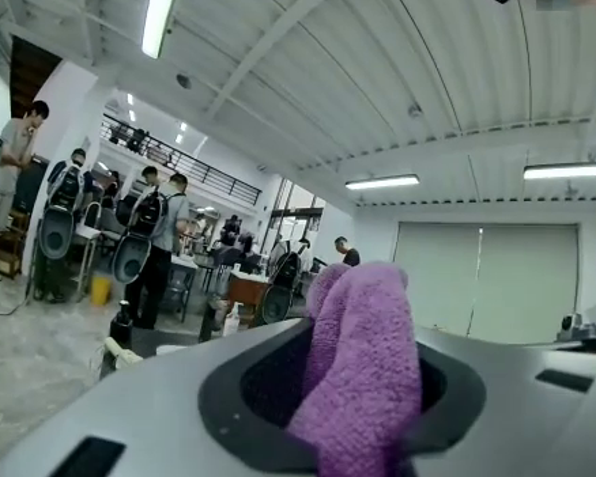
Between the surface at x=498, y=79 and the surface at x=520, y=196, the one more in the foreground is the surface at x=498, y=79.
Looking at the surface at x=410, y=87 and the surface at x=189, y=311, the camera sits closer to the surface at x=410, y=87.
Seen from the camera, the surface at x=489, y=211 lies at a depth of 2.7 m.
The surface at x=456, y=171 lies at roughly 2.3 m from the camera.
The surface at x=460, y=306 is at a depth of 2.9 m.
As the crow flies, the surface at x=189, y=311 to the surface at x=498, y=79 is 4.4 m.
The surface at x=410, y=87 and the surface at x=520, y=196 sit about 2.7 m from each other.
